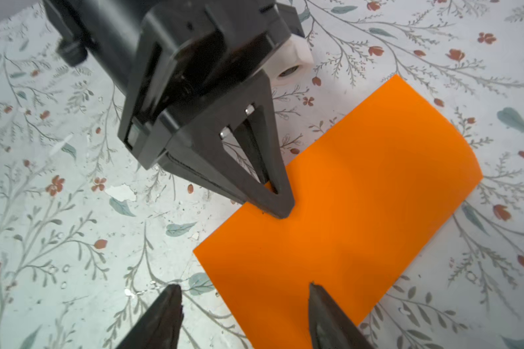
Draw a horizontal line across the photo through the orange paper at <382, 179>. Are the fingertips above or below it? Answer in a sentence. The fingertips appear below the orange paper at <382, 179> in the photo.
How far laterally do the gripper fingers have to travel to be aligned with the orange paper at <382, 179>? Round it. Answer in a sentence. Measured sideways from the fingers, the position of the orange paper at <382, 179> is 9cm to the right.
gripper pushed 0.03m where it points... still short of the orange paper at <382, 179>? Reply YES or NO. YES
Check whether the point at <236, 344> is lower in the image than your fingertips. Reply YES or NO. YES.
